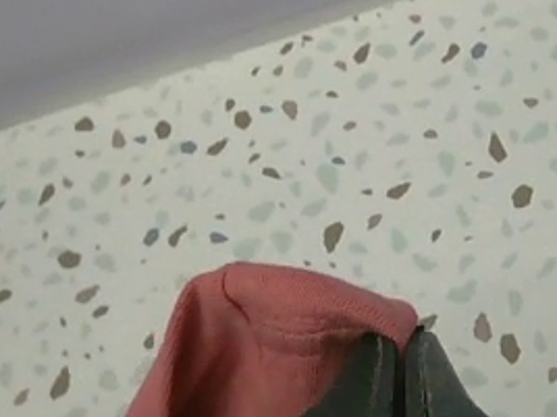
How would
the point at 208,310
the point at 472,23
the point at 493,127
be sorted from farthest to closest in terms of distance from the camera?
the point at 472,23
the point at 493,127
the point at 208,310

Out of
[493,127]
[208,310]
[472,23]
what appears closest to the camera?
[208,310]

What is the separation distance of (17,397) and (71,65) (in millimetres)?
293

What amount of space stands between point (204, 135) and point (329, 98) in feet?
0.352

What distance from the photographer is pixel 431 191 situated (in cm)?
59.2

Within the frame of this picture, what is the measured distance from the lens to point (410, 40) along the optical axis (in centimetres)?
66.1

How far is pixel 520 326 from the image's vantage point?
0.523 metres

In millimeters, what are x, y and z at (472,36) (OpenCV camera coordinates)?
(154, -137, 643)

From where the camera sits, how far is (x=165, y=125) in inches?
27.91

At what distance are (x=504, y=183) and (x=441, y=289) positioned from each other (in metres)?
0.091

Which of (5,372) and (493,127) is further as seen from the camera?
(5,372)

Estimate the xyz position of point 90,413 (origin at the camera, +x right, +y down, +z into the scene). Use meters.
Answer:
(-0.134, 0.149, 0.607)

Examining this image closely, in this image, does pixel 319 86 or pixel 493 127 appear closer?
pixel 493 127

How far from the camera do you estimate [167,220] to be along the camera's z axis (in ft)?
2.174

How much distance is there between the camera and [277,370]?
0.496ft

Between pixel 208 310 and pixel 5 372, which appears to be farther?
pixel 5 372

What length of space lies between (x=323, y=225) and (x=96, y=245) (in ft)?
0.615

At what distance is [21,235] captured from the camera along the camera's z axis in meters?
0.707

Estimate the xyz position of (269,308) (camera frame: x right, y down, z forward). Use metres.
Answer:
(-0.001, 0.018, 0.147)

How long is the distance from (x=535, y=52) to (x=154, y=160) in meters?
0.317

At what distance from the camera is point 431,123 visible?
2.030ft

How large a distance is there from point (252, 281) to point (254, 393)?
0.023 meters

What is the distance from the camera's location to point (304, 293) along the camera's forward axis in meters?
0.145
